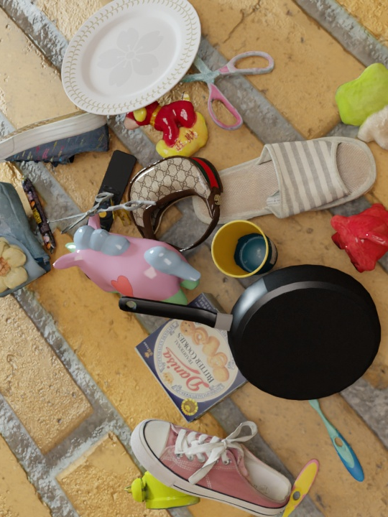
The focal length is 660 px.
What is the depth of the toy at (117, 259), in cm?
98.9
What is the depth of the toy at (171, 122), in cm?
103.6
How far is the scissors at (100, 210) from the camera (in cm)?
100.6
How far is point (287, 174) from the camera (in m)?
0.94
